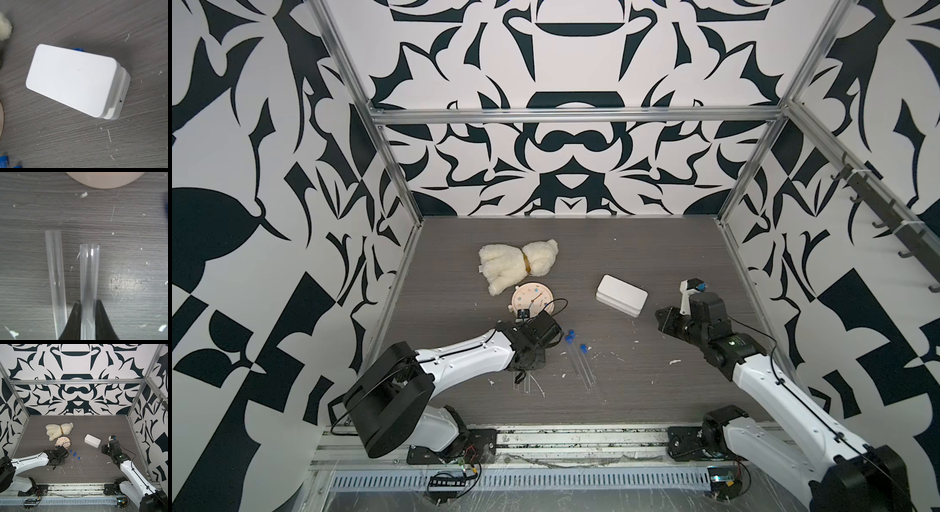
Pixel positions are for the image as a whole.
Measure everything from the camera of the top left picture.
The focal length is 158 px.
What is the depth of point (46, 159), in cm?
26.3
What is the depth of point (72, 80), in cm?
19.7
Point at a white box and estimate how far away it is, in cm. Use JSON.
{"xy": [74, 78], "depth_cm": 19.7}
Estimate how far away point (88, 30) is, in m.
0.28
